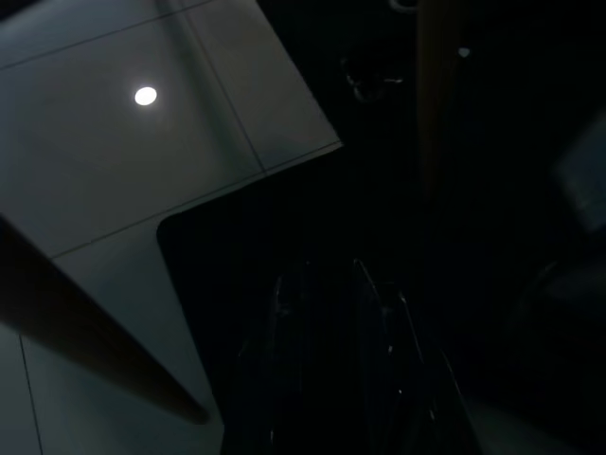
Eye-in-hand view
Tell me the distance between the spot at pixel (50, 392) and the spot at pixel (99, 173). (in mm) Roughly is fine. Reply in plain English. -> The actual distance between the spot at pixel (50, 392) and the spot at pixel (99, 173) is close to 480 millimetres.
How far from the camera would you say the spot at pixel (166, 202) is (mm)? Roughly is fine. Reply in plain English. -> The distance between the camera and the spot at pixel (166, 202) comes out to 880 millimetres.
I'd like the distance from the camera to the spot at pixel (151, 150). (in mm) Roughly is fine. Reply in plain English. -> The distance between the camera and the spot at pixel (151, 150) comes out to 934 millimetres.
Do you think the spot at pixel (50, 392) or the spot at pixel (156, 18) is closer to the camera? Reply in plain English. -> Looking at the spot at pixel (50, 392) and the spot at pixel (156, 18), what sits nearer the lens is the spot at pixel (50, 392).
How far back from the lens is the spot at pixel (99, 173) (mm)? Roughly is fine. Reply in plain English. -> Along the camera's viewing axis, the spot at pixel (99, 173) is 907 millimetres out.
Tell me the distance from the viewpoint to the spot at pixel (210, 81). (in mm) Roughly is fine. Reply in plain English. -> The camera sees the spot at pixel (210, 81) at a depth of 1016 millimetres.
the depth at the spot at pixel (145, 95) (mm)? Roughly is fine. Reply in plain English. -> The depth of the spot at pixel (145, 95) is 992 millimetres.
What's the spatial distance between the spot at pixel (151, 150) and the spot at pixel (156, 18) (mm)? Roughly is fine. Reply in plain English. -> The real-world distance between the spot at pixel (151, 150) and the spot at pixel (156, 18) is approximately 453 millimetres.
